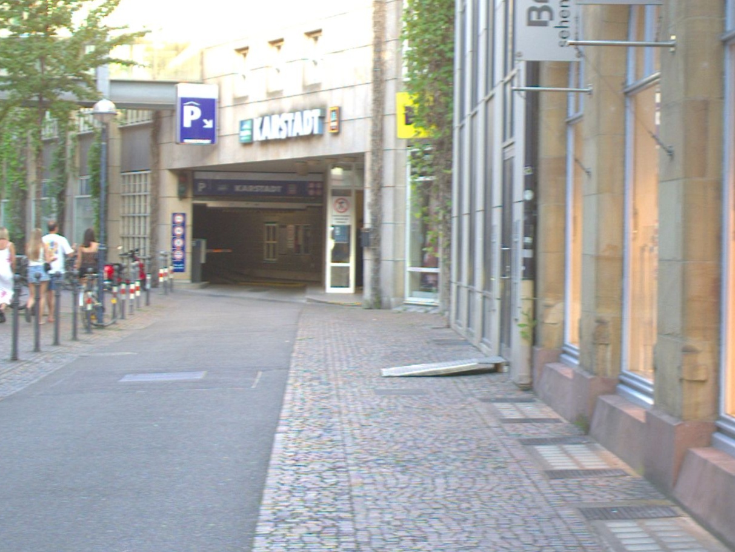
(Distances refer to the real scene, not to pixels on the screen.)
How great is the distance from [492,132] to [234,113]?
24.1m

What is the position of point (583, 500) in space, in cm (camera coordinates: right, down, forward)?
(121, 124, 1164)

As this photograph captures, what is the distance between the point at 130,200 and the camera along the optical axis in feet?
203

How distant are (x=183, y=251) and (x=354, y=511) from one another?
38.6 m

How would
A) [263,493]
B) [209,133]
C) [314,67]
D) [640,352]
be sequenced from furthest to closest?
[209,133]
[314,67]
[640,352]
[263,493]

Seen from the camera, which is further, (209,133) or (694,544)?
(209,133)

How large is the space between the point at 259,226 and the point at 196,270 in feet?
42.1

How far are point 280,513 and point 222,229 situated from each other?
58.4 m

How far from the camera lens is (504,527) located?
35.2 ft

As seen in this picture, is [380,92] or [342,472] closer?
[342,472]

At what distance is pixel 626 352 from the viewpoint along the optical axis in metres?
15.2

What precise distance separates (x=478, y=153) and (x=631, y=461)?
18.4m

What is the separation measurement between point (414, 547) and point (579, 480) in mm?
2779

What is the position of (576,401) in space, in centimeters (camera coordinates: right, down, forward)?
(177, 106, 1763)

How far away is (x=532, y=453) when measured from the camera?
14178mm

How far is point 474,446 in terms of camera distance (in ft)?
48.2

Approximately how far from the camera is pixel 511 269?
23.5m

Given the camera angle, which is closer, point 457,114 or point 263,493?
point 263,493

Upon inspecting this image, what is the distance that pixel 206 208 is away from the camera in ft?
186

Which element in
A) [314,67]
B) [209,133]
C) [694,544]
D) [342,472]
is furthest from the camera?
[209,133]

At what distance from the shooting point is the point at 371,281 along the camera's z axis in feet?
161

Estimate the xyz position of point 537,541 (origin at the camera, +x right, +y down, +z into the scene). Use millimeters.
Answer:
(827, 1288, 10180)

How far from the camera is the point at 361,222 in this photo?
4907 centimetres
